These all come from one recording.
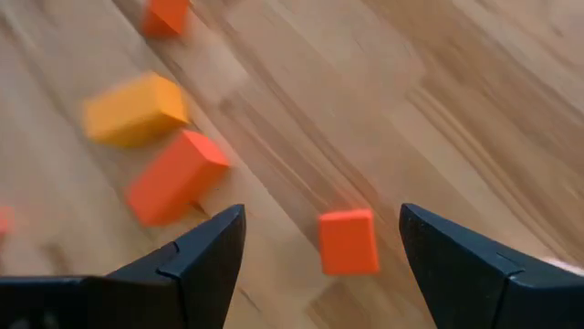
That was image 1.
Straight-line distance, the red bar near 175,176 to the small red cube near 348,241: 10.9 cm.
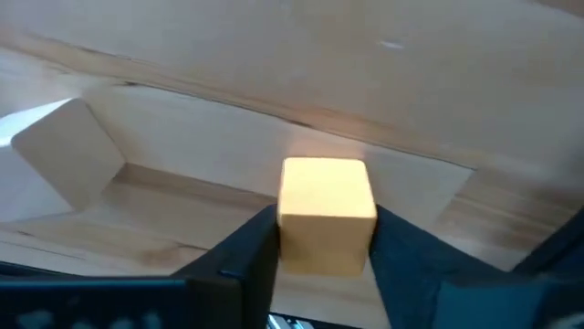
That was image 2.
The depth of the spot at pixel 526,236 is 12.9 cm.
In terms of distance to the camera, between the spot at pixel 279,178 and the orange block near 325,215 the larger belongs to the spot at pixel 279,178.
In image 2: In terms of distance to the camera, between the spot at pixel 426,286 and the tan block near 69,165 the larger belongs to the tan block near 69,165.
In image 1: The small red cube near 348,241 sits 16.6 cm from the camera.
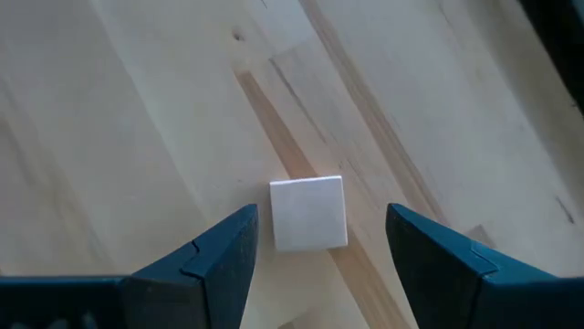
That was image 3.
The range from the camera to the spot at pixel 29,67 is 13.6 cm.
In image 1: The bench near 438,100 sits 17.8 cm from the camera.
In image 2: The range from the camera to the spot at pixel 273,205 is 10.3 cm.
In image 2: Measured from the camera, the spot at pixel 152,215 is 13.8 cm away.
